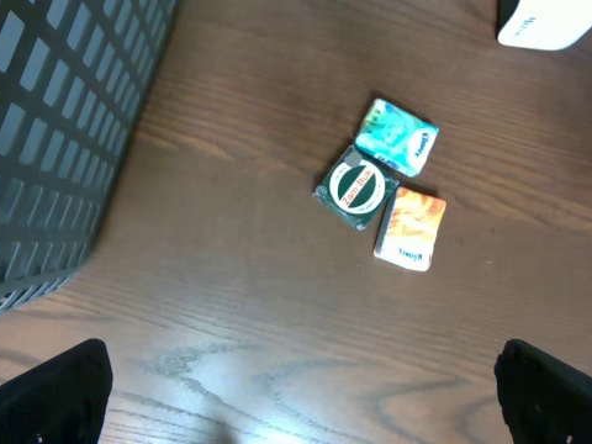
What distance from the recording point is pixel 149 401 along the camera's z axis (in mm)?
395

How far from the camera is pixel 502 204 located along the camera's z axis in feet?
1.435

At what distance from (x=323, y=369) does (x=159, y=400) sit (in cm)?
16.6

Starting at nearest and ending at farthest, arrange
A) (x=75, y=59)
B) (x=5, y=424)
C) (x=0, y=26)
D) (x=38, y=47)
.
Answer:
(x=5, y=424) → (x=0, y=26) → (x=38, y=47) → (x=75, y=59)

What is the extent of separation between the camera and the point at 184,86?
42.4 centimetres

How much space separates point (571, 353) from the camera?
429 millimetres

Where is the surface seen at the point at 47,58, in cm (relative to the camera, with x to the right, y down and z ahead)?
(-13.0, -8.6, 20.9)

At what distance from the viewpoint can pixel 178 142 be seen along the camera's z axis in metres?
0.418

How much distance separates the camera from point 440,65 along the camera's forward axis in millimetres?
446

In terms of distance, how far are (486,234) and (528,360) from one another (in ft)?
1.264

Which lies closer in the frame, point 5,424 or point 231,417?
point 5,424

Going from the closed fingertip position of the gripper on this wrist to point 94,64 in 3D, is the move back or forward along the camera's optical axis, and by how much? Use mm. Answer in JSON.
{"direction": "forward", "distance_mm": 170}

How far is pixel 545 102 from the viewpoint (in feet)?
1.482

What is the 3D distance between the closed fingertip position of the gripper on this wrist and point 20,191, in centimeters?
21.0

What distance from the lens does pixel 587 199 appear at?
0.445m

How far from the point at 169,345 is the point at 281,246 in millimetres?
150

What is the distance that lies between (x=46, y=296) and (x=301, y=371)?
0.870 feet

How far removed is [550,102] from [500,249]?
0.182 m

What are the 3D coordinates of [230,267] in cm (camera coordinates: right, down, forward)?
(-6.7, 4.6, 41.1)

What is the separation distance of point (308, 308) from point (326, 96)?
22.7 centimetres

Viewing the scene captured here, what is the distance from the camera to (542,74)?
0.455 m

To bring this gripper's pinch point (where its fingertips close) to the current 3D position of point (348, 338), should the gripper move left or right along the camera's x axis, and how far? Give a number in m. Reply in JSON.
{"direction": "right", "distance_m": 0.054}

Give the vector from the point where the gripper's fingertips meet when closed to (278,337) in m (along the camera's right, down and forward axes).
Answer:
(-0.018, 0.084, 0.313)

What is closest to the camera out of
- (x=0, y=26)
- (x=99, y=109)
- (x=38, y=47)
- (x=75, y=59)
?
(x=0, y=26)

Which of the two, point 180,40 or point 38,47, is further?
point 180,40

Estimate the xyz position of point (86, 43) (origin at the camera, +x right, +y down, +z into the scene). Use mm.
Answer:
(-129, -110, 246)

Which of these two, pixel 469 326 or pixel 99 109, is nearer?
pixel 99 109
